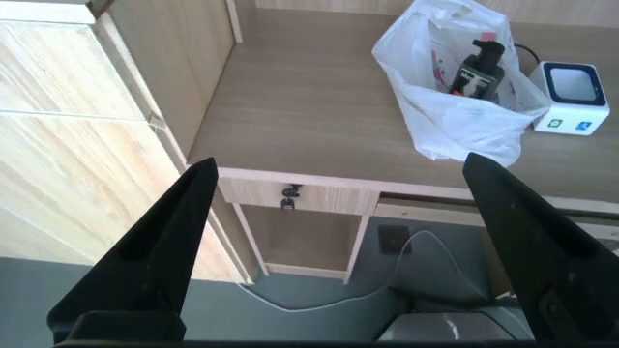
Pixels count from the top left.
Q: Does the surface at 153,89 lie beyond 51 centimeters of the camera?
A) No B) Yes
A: A
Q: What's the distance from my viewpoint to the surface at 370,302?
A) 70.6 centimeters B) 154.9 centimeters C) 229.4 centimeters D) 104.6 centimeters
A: D
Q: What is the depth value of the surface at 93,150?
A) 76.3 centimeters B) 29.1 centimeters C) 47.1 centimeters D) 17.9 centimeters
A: C
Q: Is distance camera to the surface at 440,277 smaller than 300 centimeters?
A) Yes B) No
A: A
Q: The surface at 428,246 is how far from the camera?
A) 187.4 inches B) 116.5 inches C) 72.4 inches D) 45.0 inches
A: D
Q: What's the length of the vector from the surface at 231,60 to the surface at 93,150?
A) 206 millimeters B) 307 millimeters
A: B
